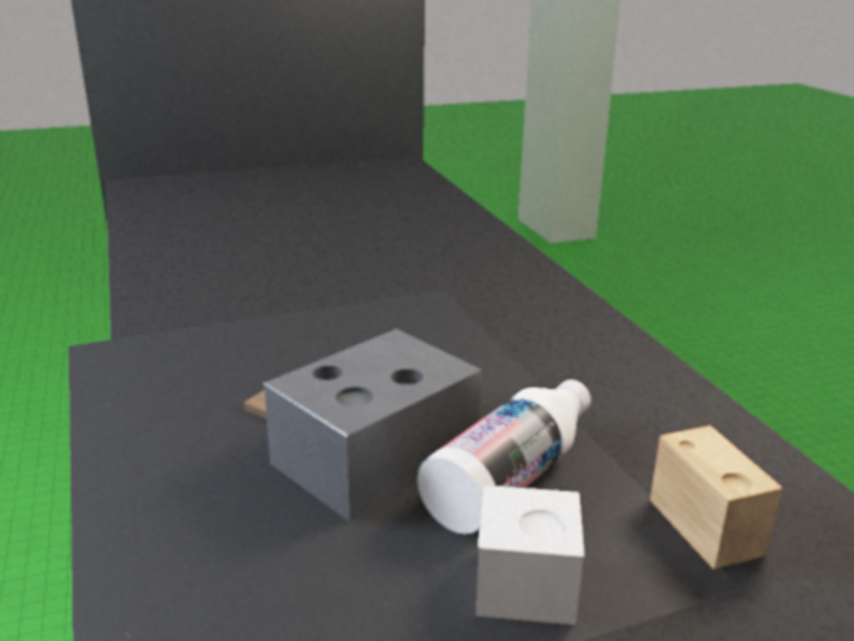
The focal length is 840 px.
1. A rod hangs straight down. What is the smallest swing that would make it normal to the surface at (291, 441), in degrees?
90°
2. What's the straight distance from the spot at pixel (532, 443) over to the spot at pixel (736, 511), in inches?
6 inches
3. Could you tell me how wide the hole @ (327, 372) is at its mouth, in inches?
1 inch
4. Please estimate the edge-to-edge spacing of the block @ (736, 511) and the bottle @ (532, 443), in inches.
3 inches
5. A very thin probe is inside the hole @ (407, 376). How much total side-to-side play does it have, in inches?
1 inch
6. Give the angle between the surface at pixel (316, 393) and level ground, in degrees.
0°
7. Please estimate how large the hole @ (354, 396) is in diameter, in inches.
1 inch
